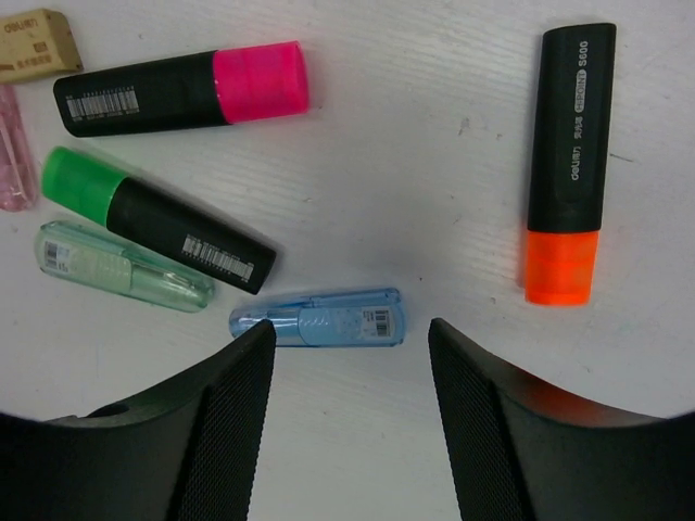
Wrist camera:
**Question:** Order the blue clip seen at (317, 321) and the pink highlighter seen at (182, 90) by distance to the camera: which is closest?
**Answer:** pink highlighter

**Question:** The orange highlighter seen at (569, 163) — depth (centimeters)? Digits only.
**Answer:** 15.6

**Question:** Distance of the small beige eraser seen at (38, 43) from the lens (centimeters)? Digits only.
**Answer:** 16.6

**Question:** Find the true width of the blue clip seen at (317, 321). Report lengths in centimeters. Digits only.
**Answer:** 2.5

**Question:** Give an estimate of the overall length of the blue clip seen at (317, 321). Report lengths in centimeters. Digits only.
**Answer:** 8.4

